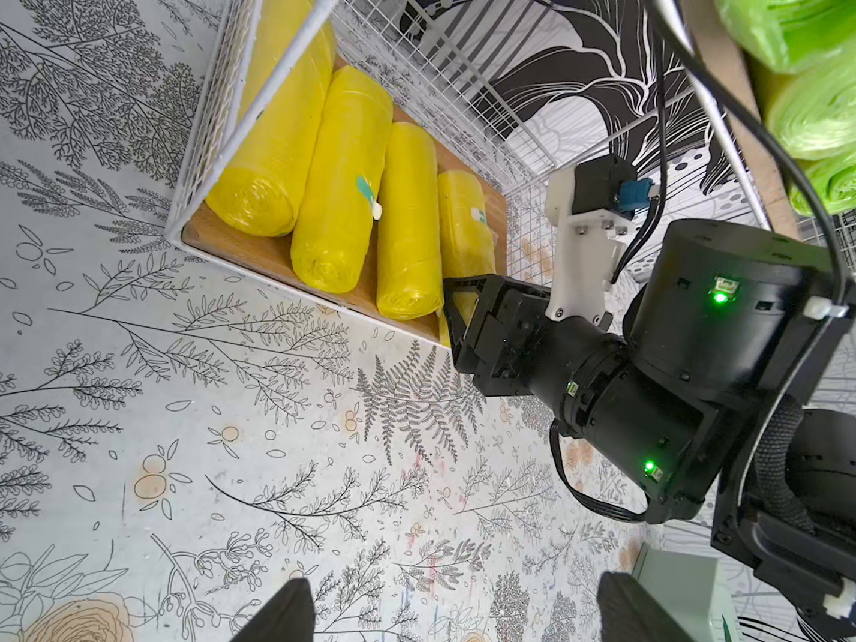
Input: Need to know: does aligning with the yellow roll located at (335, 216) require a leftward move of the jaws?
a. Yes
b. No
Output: a. Yes
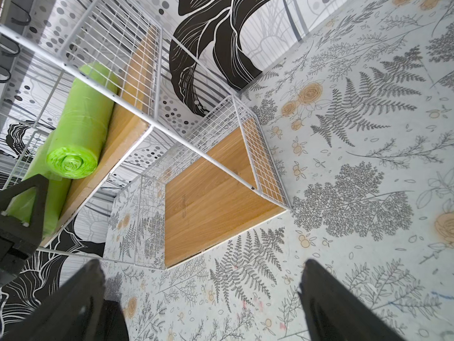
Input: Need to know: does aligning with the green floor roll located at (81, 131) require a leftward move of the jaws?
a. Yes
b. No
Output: a. Yes
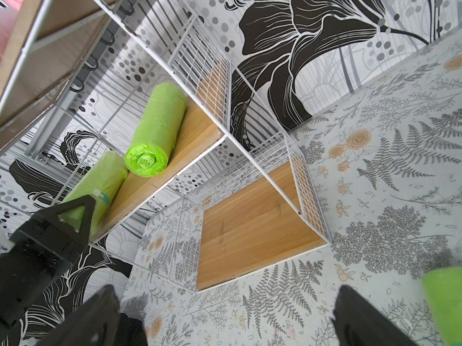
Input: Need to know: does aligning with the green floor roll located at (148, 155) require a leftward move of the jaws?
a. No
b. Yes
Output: b. Yes
